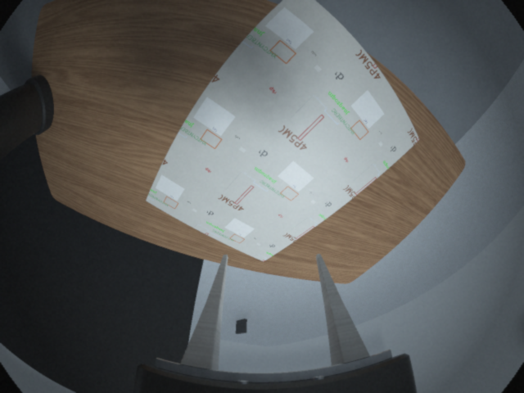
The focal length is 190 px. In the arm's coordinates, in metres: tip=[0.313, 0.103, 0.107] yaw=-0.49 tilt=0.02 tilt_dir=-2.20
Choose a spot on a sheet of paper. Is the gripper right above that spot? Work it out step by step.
Sheet of paper: pixel (282, 134)
Going straight down, the gripper lands at: (268, 181)
Error right in the image: about 0.011 m
Error up in the image: about 0.056 m
Image right, in the arm's axes = (cos(yaw), sin(yaw)) = (cos(-0.49), sin(-0.49)) = (0.882, -0.471)
Image up, in the arm's axes = (-sin(yaw), cos(yaw)) = (0.471, 0.882)
Move = error right * image right + error up * image up = 0.011 * (0.882, -0.471) + 0.056 * (0.471, 0.882) = (0.036, 0.044) m
Target = tip + move = (0.313, 0.103) + (0.036, 0.044) = (0.349, 0.147) m
Length of the move = sqrt(0.036^2 + 0.044^2) = 0.057 m
Lined up (within 0.02 m)? 0.057 >= 0.02, so no
